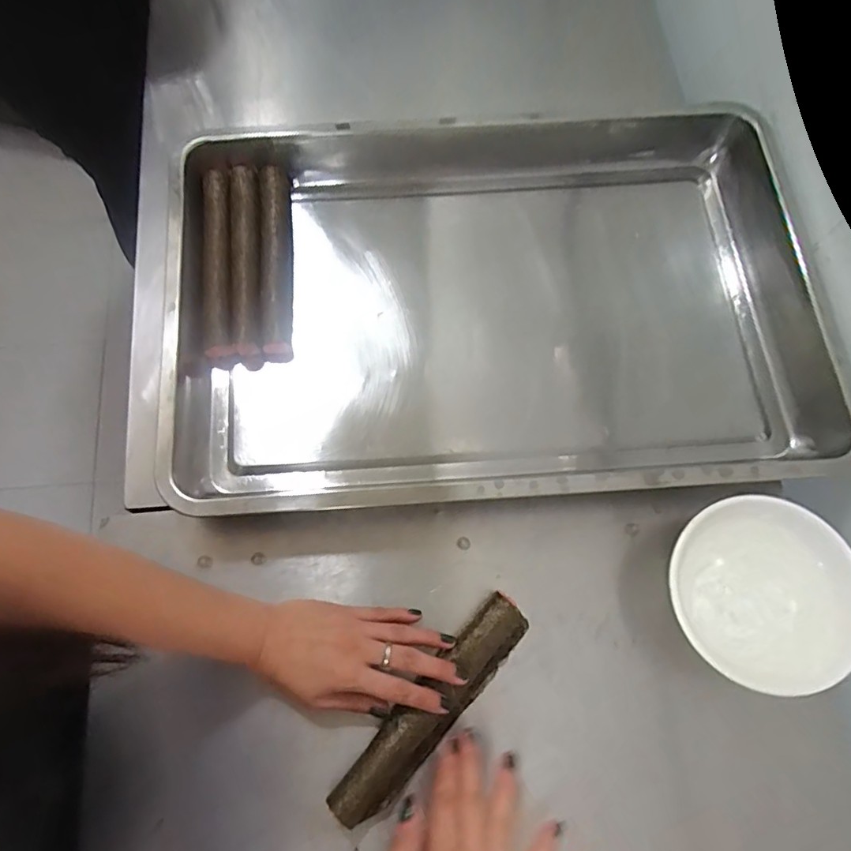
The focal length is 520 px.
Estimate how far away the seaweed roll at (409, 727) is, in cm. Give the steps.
Opposite edges: (512, 601), (339, 823)
Actual size ≈ 22.0 cm
Apparent size = √((512 − 339)² + (823 − 601)²) = 281 px
Distance = focal length × actual size / apparent size = 520 × 22.0 / 281 = 40.7 cm
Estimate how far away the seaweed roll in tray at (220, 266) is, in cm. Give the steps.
Opposite edges: (214, 167), (217, 366)
Actual size ≈ 19.3 cm
Apparent size = √((217 − 214)² + (366 − 167)²) = 199 px
Distance = focal length × actual size / apparent size = 520 × 19.3 / 199 = 50.4 cm
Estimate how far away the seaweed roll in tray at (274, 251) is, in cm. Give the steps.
Opposite edges: (276, 165), (276, 362)
Actual size ≈ 19.1 cm
Apparent size = 362 − 165 = 197 px
Distance = focal length × actual size / apparent size = 520 × 19.1 / 197 = 50.4 cm
